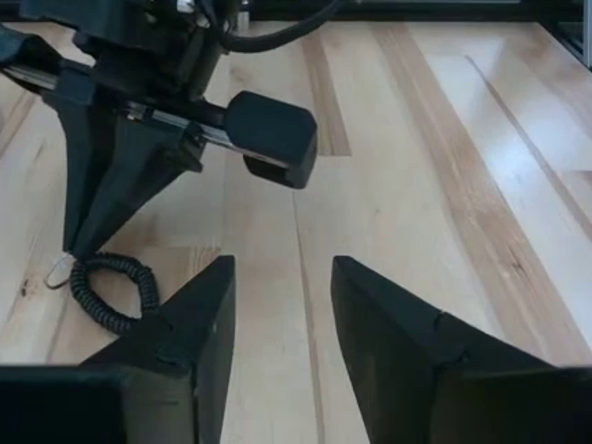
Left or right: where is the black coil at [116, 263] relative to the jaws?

left

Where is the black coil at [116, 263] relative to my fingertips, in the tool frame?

left by 3.2in, down by 2.3in and forward by 4.6in

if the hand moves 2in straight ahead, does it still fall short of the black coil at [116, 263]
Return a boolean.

true

